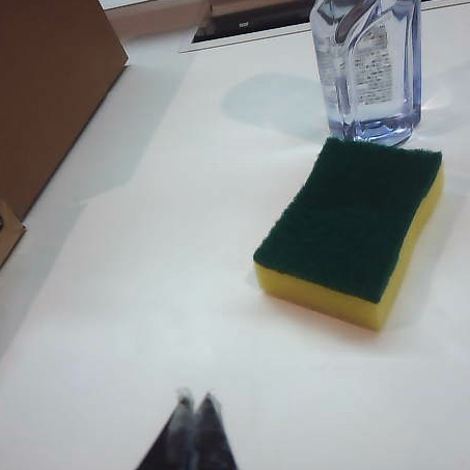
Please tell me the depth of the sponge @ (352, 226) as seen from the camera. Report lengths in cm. That's 24.6 cm.
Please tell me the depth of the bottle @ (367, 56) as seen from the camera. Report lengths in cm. That's 26.8 cm.
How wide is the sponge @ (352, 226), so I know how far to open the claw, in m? Something like 0.070 m.
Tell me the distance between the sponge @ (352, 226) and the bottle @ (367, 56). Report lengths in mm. I'd say 99 mm.
